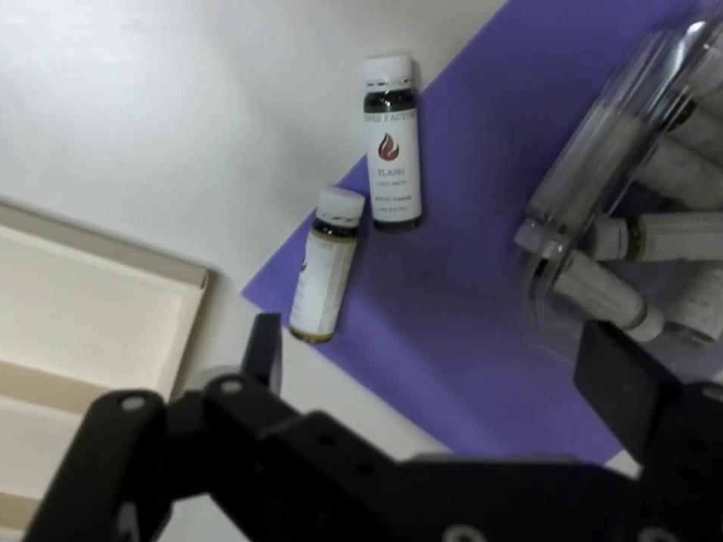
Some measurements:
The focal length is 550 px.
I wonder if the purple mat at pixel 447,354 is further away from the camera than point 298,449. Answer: yes
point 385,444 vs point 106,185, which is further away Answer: point 385,444
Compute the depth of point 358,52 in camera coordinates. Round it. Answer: 26 cm
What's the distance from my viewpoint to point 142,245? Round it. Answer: 28 cm
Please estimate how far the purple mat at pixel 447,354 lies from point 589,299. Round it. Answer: 9 cm
